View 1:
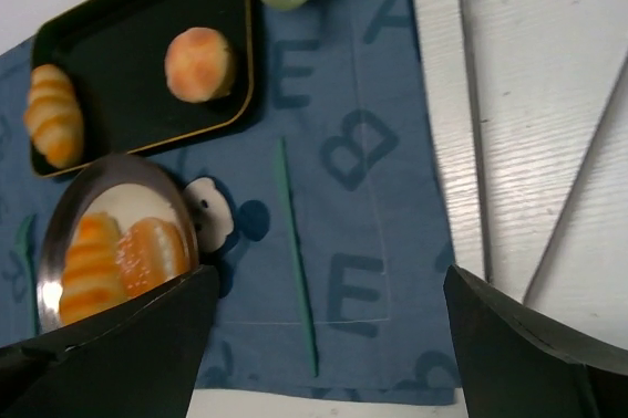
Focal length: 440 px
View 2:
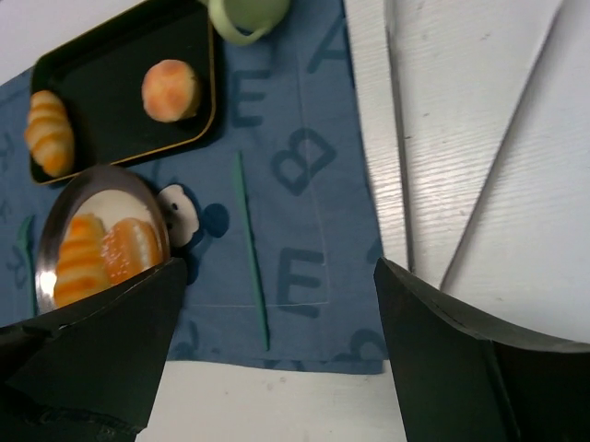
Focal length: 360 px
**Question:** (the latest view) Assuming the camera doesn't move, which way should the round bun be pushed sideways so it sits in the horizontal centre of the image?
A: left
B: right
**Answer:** B

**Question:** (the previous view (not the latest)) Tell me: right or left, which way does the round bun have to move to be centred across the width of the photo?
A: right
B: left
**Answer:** A

